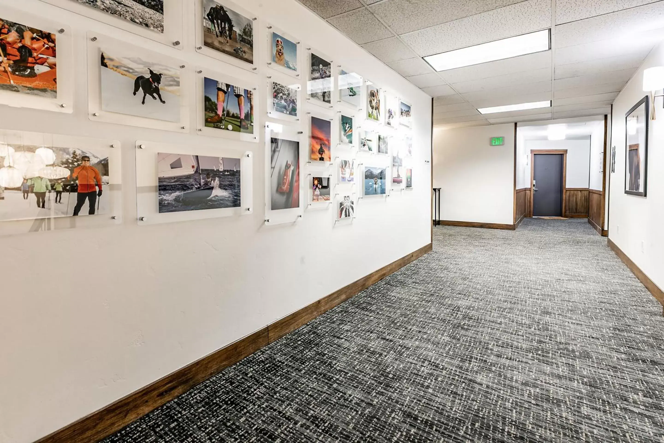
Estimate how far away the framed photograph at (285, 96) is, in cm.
246.1
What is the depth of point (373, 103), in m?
3.688
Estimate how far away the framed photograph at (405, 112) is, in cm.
447.7
